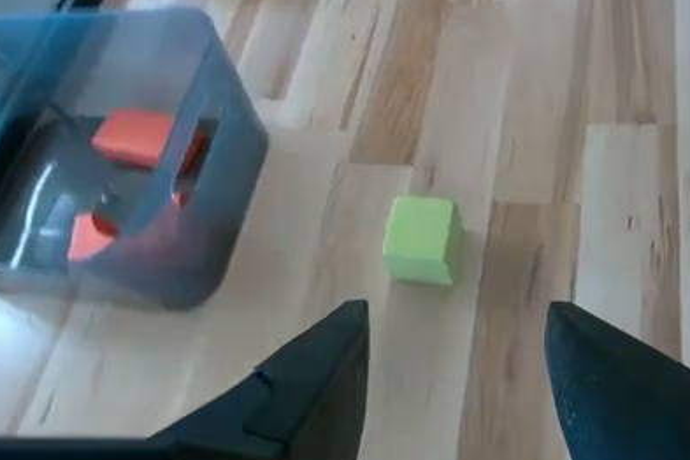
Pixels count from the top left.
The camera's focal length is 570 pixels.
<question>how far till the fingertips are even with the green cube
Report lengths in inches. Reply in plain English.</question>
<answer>About 5.4 inches, forward only.</answer>
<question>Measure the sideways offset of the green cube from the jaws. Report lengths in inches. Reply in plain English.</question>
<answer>It's 0.3 inches left.</answer>
